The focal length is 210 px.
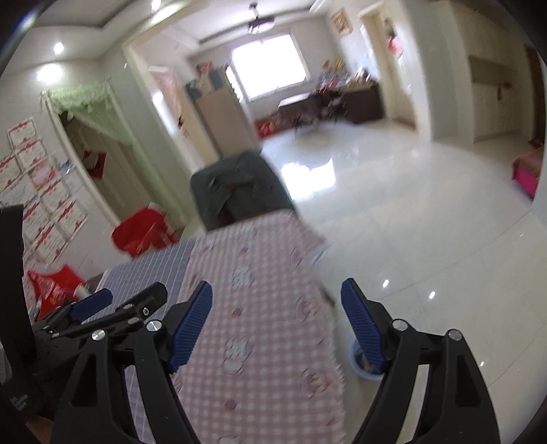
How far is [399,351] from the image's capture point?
0.064 meters

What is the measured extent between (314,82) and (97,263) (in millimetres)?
5030

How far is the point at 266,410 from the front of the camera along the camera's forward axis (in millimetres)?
256

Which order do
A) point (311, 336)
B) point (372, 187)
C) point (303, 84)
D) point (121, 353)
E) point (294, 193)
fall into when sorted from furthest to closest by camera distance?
point (303, 84)
point (294, 193)
point (372, 187)
point (311, 336)
point (121, 353)

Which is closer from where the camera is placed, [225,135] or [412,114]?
[412,114]

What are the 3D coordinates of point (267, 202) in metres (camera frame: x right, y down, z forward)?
(-0.041, -0.159, 1.243)

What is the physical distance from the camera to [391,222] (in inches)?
54.46

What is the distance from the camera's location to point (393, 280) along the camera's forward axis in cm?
105.6

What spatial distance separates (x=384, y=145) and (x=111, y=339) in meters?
2.946

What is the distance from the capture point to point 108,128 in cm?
138.7

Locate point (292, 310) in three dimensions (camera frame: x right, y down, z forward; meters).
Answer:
(0.036, 0.163, 0.400)

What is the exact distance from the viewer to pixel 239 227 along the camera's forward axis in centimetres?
68.9

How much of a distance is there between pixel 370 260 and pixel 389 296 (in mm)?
291

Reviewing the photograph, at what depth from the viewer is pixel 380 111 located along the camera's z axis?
3.020 metres

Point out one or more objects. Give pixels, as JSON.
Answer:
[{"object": "blue trash bin", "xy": [359, 361]}]

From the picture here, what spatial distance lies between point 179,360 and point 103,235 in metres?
1.719

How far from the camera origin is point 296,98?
3.343m

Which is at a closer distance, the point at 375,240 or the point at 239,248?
the point at 239,248
